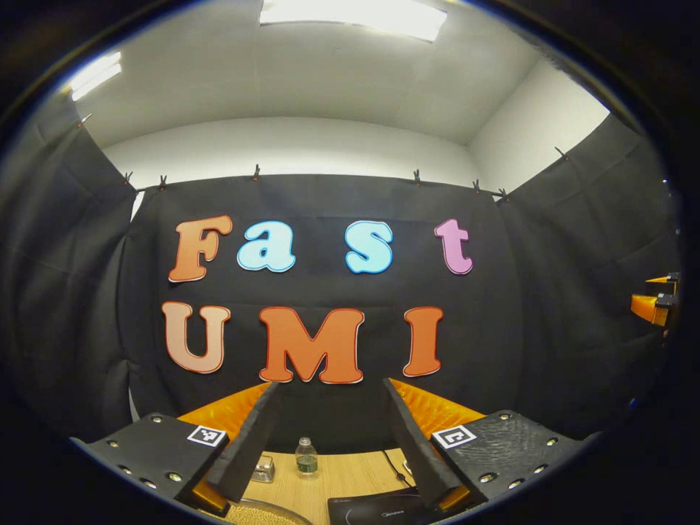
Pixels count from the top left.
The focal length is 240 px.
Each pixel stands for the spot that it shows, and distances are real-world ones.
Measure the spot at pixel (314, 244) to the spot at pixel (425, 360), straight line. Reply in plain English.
Approximately 0.591 m.
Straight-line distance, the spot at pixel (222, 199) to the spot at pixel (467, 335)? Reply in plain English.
About 1.091 m, straight-line.
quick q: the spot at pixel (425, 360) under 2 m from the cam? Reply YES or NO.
YES
